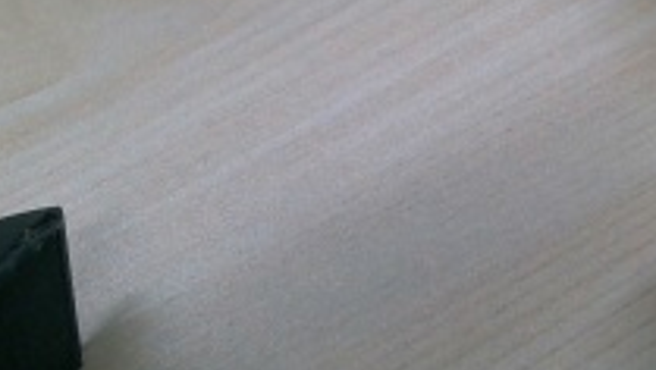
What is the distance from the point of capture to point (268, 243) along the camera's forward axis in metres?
0.105

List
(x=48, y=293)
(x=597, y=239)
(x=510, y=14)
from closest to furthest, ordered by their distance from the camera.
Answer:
(x=48, y=293) < (x=597, y=239) < (x=510, y=14)

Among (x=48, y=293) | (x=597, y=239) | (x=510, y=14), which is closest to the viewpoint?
(x=48, y=293)

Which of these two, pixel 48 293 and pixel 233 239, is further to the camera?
pixel 233 239

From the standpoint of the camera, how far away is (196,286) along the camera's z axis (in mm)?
103

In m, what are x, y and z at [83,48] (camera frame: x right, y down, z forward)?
(-0.044, -0.024, 0.124)

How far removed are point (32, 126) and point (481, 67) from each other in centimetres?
7.7

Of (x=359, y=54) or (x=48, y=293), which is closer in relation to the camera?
(x=48, y=293)

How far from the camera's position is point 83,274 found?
0.343ft

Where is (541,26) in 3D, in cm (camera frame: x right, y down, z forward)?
(3.8, -2.8, 12.1)

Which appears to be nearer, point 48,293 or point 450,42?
point 48,293

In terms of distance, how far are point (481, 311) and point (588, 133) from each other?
0.036 meters

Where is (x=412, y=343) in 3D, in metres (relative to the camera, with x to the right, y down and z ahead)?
(0.012, 0.023, 0.097)

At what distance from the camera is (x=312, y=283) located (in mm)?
102

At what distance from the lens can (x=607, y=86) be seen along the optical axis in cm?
11.5

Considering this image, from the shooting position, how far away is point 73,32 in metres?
0.125

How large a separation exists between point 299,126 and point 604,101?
5.1 cm

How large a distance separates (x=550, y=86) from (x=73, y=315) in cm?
8.3

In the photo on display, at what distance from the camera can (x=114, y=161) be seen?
113 millimetres

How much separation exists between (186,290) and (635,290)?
0.067 m

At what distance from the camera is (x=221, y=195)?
0.109 metres

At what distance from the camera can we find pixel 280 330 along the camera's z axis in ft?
0.325

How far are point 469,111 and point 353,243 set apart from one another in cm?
3.1
